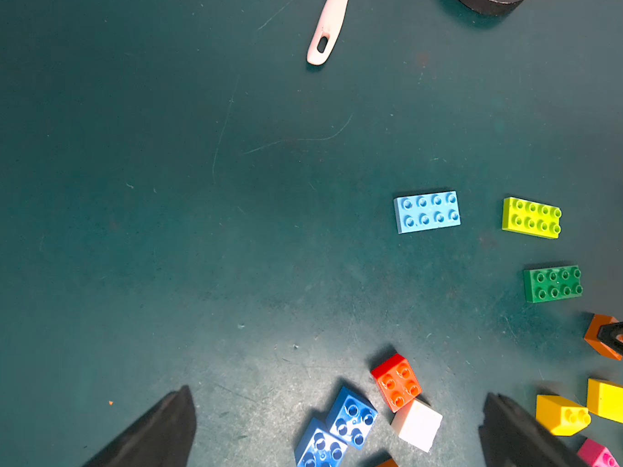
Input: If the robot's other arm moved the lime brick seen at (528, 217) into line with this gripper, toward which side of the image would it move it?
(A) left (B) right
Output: (A) left
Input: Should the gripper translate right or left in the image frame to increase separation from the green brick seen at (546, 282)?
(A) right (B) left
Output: (B) left
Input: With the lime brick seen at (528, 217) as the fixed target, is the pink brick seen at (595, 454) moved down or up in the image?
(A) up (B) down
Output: (A) up
